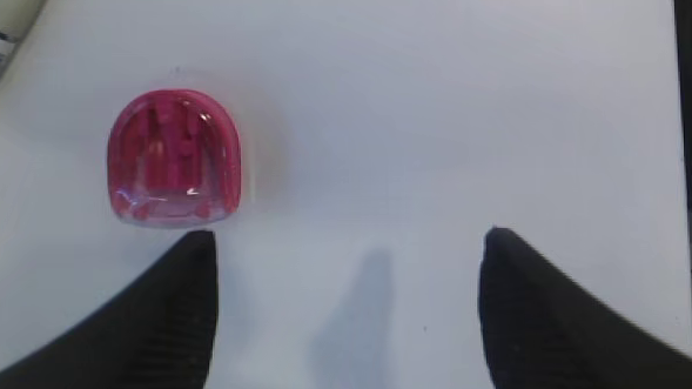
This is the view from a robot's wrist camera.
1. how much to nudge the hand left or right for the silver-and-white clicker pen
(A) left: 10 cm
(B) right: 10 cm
A
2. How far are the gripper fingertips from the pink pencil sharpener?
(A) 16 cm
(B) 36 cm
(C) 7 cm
C
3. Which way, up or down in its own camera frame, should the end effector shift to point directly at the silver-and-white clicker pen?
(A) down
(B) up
B
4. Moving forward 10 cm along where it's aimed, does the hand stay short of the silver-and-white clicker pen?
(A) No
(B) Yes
A
